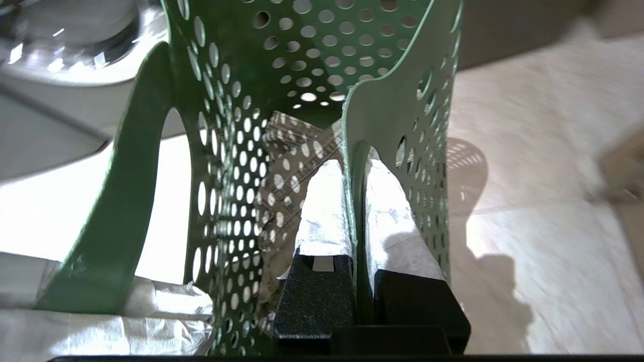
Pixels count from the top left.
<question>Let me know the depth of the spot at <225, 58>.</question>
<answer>about 0.207 m</answer>
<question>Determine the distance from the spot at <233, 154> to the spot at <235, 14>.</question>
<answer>about 0.094 m</answer>
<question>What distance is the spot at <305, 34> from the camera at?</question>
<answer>about 0.225 m</answer>
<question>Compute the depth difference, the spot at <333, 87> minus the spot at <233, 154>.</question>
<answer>about 0.037 m</answer>
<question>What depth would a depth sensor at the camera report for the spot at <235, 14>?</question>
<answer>about 0.213 m</answer>
